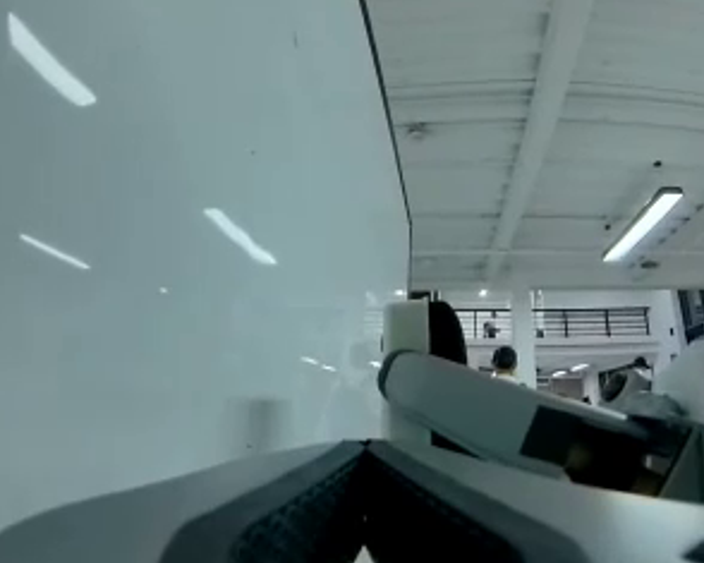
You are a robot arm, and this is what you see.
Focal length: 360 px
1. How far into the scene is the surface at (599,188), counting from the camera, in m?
2.544 m.
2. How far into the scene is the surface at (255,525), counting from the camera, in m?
0.063 m.
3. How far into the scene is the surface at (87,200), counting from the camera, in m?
0.126 m.
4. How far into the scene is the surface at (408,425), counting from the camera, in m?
0.144 m.
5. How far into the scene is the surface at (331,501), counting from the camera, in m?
0.088 m.
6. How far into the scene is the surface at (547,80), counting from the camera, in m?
1.740 m.
